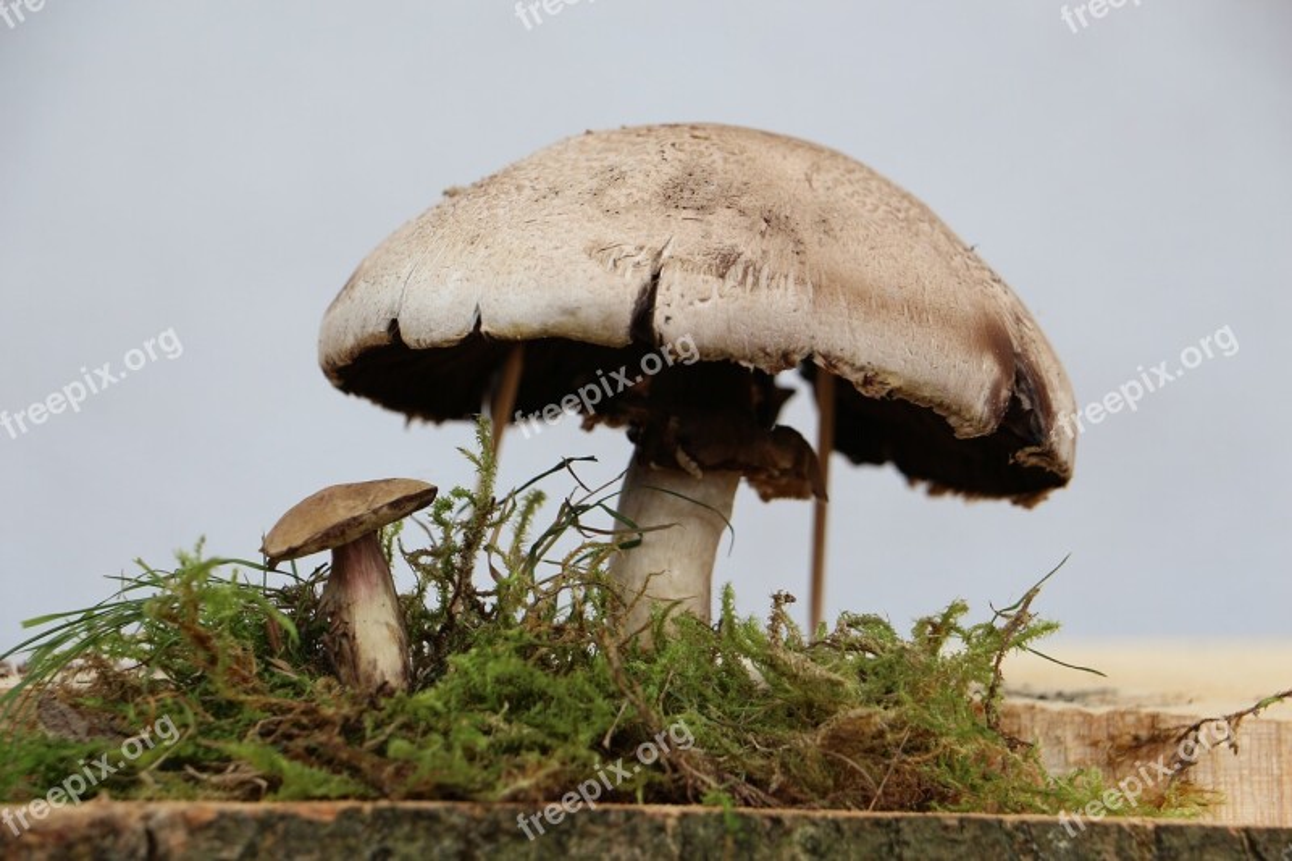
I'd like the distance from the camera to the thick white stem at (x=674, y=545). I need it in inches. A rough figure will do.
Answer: The depth is 14 in.
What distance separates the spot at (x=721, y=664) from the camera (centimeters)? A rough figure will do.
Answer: Its depth is about 32 cm.
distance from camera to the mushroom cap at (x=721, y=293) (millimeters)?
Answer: Roughly 296 mm from the viewpoint.
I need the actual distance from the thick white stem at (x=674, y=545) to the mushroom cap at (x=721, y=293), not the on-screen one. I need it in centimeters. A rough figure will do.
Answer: Straight line: 7 cm.
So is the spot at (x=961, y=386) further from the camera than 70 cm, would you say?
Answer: nope
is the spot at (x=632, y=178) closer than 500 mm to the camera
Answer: yep
